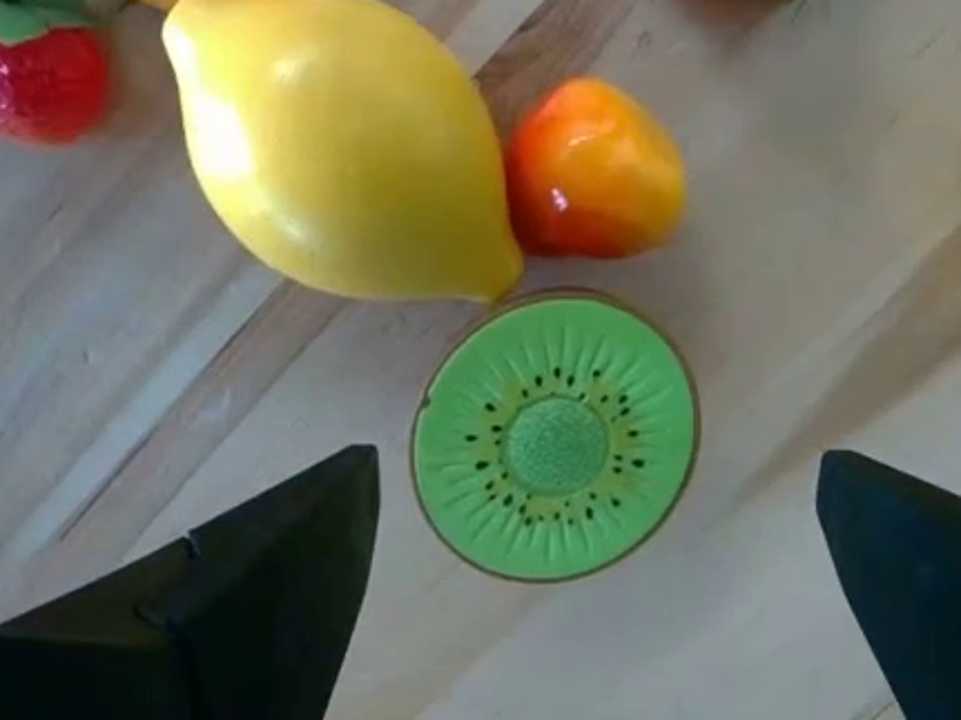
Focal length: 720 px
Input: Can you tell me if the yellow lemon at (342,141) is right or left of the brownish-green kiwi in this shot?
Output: left
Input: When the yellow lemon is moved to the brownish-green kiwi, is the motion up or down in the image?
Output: down
